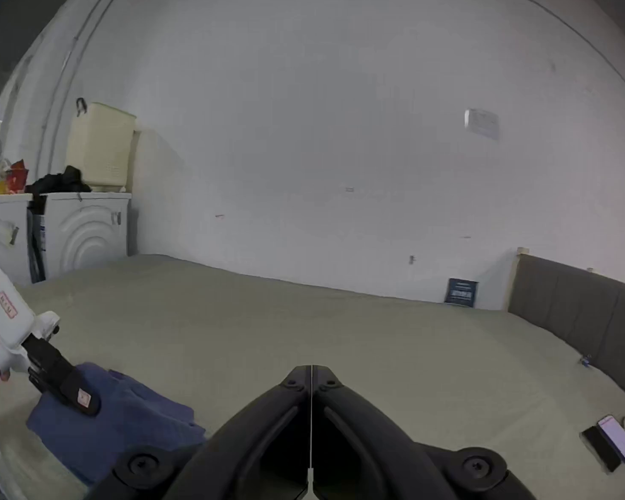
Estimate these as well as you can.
(1) Estimate depth: point (335, 126). Give it in m.
Solution: ~1.068 metres
(2) Measure point (220, 151) to point (197, 104), straight line. Give it in m.
Solution: ~0.364 metres
(3) Not the pixel distance, the real one: how far is point (309, 253) from point (139, 354) (m)?
Solution: ~0.867 metres
(4) Camera distance of point (196, 251) (m)?
Solution: ~1.238 metres
(5) what's the real distance point (298, 256) to point (335, 126)
Give it in m.
Solution: ~0.659 metres
(6) Point (139, 354) vs point (220, 151), which is nearer the lens?
Solution: point (139, 354)
